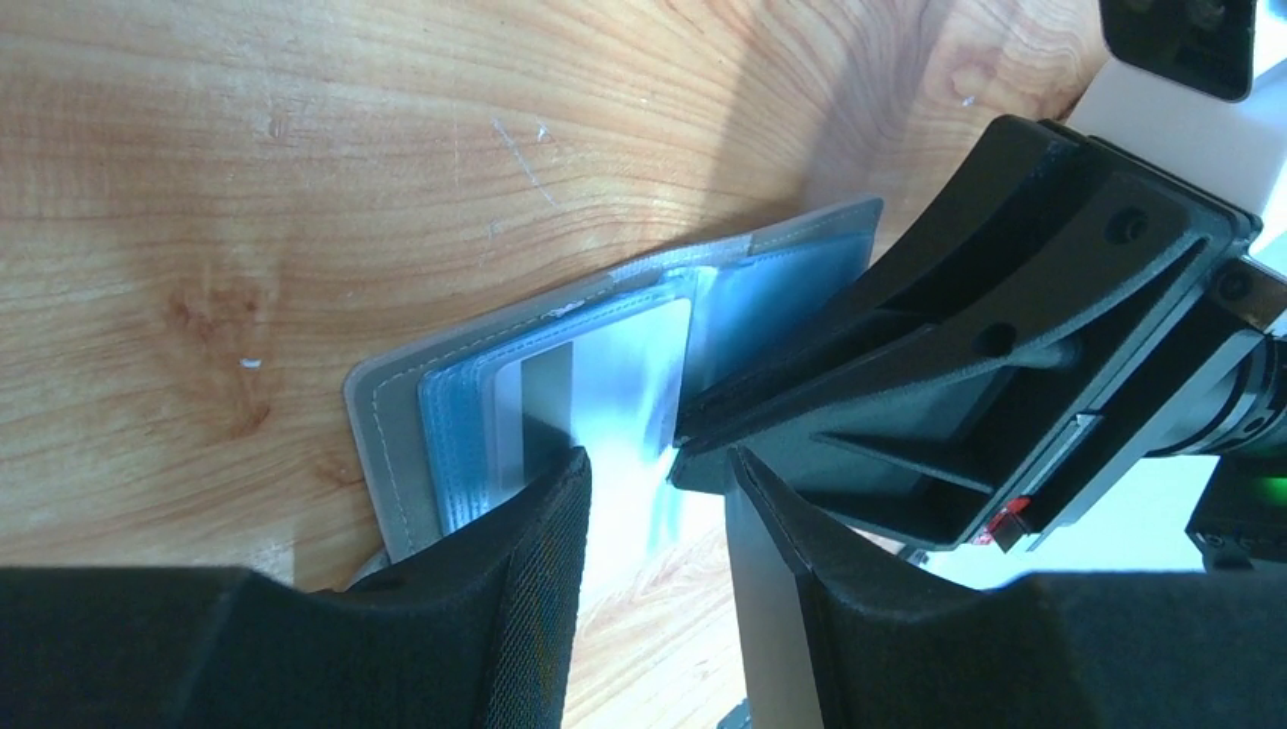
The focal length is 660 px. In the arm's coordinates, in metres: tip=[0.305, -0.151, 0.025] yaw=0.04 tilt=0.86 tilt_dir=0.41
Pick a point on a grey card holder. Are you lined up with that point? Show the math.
Grey card holder: at (569, 371)
Going straight down, the gripper lands at: (608, 424)
Error right in the picture ≈ -0.010 m
Error up in the picture ≈ 0.020 m
Picture right, in the arm's axes = (cos(yaw), sin(yaw)) = (cos(0.04), sin(0.04)) = (0.999, 0.040)
Picture up, in the arm's axes = (-sin(yaw), cos(yaw)) = (-0.040, 0.999)
Move = error right × picture right + error up × picture up = -0.010 × (0.999, 0.040) + 0.020 × (-0.040, 0.999) = (-0.011, 0.020) m
Goal = tip + move = (0.305, -0.151) + (-0.011, 0.020) = (0.294, -0.131) m
Distance to move = √((-0.011)² + 0.020²) = 0.023 m
Lined up (within 0.02 m)? 0.023 ≥ 0.02, so no
